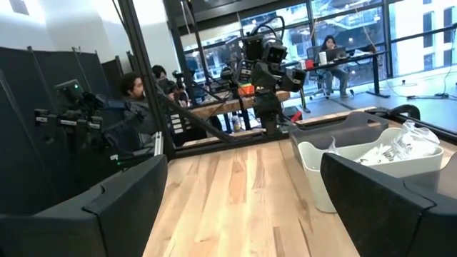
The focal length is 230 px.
Along the approach axis only, how far from the fingertips to the white bin seen at 400,168? -> 7.6 inches
Shift the hand to face the white bin seen at 400,168: how much over and up or down? -> 9.4 inches to the right, 4.6 inches down
